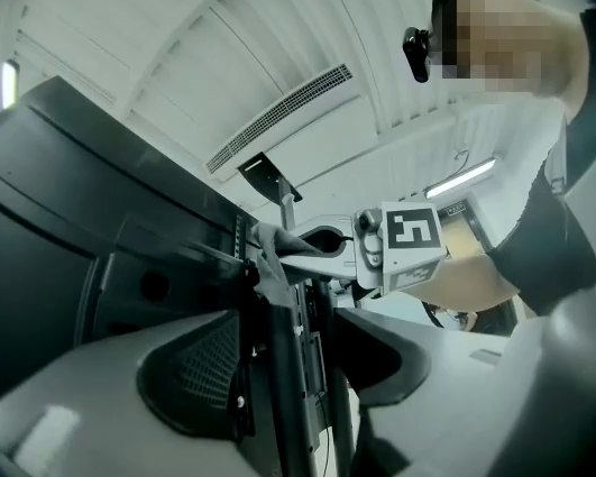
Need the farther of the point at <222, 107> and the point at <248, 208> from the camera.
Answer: Farther: the point at <248, 208>
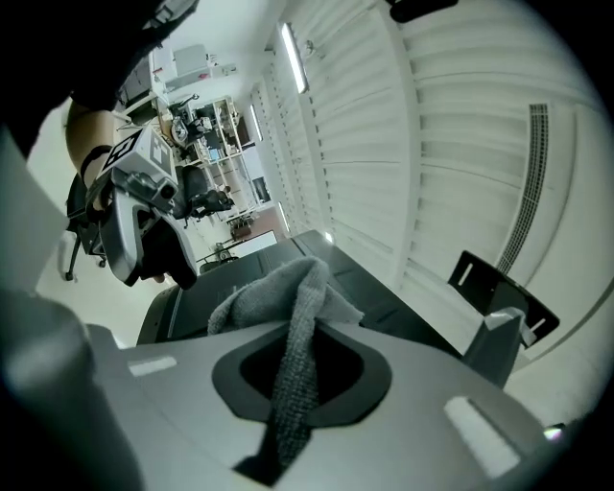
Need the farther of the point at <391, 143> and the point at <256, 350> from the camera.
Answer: Farther: the point at <391, 143>
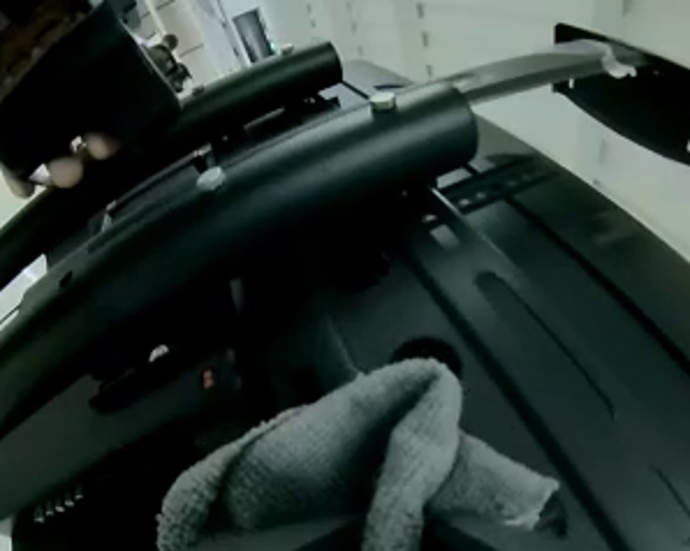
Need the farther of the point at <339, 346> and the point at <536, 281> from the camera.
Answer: Farther: the point at <536, 281>
